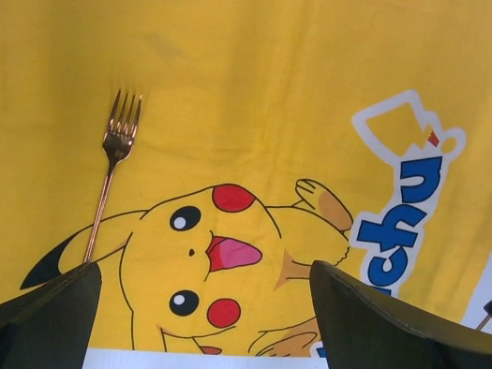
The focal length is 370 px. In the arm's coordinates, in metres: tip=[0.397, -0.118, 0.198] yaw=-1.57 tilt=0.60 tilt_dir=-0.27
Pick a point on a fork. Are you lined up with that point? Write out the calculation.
Fork: pixel (120, 133)
Where the gripper would land, going straight down: (168, 186)
Offset right in the picture ≈ -0.038 m
Offset up in the picture ≈ 0.045 m
Picture right, in the arm's axes = (cos(yaw), sin(yaw)) = (cos(-1.57), sin(-1.57)) = (0.001, -1.000)
Picture up, in the arm's axes = (-sin(yaw), cos(yaw)) = (1.000, 0.001)
Move = offset right · picture right + offset up · picture up = -0.038 · (0.001, -1.000) + 0.045 · (1.000, 0.001) = (0.045, 0.038) m
Target = tip + move = (0.397, -0.118) + (0.045, 0.038) = (0.442, -0.080) m
Distance to move = √(0.045² + 0.038²) = 0.059 m
Lined up (within 0.02 m)? 0.059 ≥ 0.02, so no
